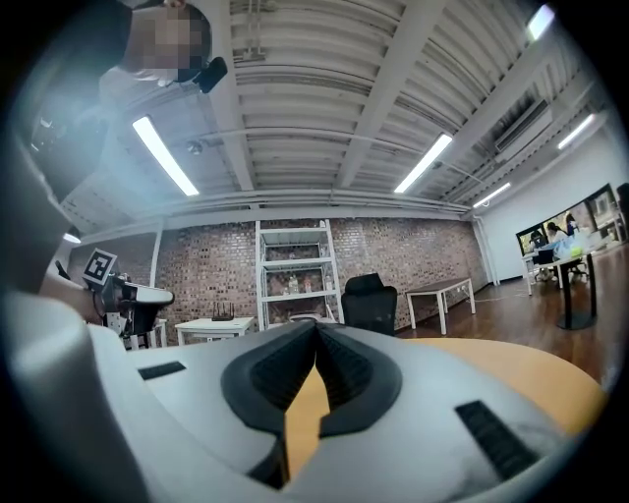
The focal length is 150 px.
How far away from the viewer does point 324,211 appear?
2577mm

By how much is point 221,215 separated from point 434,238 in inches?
172.27

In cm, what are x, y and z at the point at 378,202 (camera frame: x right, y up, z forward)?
(111.5, 83.0, 249.2)

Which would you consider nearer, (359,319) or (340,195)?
(359,319)

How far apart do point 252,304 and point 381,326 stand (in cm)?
174.2

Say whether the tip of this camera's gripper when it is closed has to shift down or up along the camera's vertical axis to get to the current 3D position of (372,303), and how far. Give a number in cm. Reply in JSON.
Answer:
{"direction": "down", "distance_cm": 35.8}

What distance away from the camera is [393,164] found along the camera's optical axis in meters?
2.10

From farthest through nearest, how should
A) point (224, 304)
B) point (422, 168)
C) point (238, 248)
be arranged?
point (238, 248)
point (224, 304)
point (422, 168)

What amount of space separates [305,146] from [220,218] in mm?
1788

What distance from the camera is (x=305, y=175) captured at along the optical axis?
2241 millimetres

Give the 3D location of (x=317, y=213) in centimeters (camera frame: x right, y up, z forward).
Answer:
(2.2, 61.8, 254.7)

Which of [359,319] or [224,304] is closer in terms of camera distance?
[359,319]

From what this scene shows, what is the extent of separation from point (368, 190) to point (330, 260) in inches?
72.79

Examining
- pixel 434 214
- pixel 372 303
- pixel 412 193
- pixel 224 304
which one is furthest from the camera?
pixel 434 214

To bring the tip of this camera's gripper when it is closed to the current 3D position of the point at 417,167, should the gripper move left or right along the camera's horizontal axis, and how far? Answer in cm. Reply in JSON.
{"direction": "right", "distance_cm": 122.5}

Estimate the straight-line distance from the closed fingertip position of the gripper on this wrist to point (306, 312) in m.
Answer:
1.70

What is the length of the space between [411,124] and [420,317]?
3049mm

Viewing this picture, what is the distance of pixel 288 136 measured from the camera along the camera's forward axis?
1.55m

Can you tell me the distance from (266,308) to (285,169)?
2060 mm

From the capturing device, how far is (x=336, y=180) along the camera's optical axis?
2334 millimetres

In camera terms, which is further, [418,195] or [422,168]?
[418,195]

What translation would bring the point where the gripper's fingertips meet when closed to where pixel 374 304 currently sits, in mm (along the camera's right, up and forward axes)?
(448, -364, 940)

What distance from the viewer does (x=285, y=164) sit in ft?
6.50

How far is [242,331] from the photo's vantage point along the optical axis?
118.9cm

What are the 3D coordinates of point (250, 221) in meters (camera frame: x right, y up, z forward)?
(-1.111, 0.461, 2.340)

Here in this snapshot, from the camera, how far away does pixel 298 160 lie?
1.94 meters

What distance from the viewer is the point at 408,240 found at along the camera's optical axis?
270.9 centimetres
